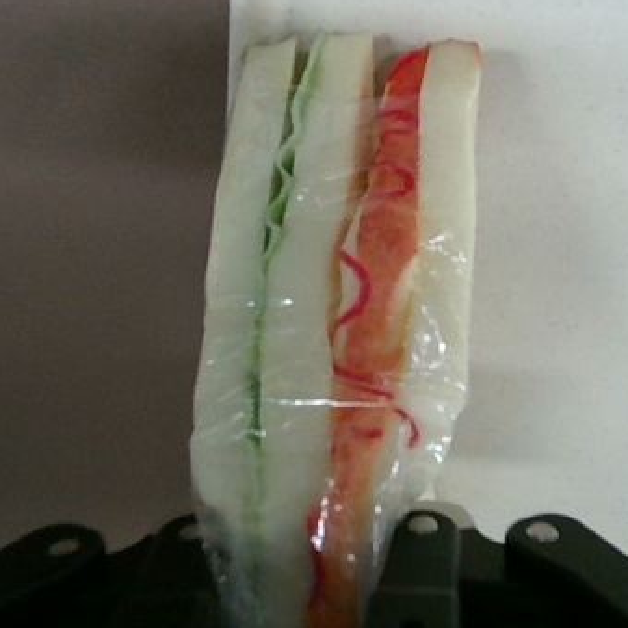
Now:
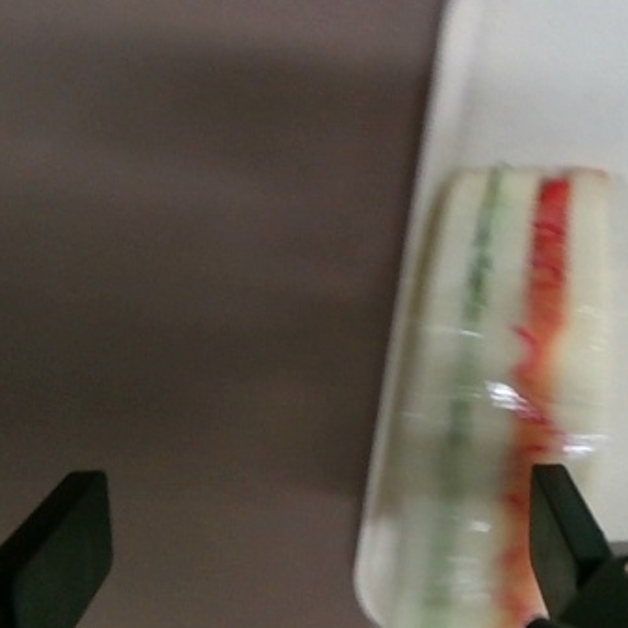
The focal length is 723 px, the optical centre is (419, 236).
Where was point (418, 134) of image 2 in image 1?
[228, 11]
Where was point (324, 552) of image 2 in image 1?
hidden
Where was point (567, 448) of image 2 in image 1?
[412, 426]
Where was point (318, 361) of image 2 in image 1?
[136, 328]
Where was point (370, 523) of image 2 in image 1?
hidden
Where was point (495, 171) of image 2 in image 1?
[328, 52]
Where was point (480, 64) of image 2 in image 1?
out of view
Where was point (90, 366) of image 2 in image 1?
out of view
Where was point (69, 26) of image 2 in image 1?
out of view
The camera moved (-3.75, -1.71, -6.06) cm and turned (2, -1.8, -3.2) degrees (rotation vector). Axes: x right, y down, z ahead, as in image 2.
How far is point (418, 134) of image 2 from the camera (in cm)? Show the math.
Same point in image 1: (228, 11)
Lens distortion: small
With the camera's turn undone = (228, 11) rotated by (-2, 1.8, 3.2) degrees = (266, 30)
Shift in x = 266 - 418 = -152 px
Pixels from centre = 266 - 419 = -153 px
Depth = (focal length * move right - pixels from centre * move ahead) / shift = (723 * (-3.75) - (-153) * (-6.06)) / (-152) = (-2711.25 - 927.18) / (-152) = -3638.43 / (-152) = 23.9 cm
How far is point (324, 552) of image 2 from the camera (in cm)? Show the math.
Same point in image 1: hidden, so can't triangulate
Depth by eye ~ 28.6 cm
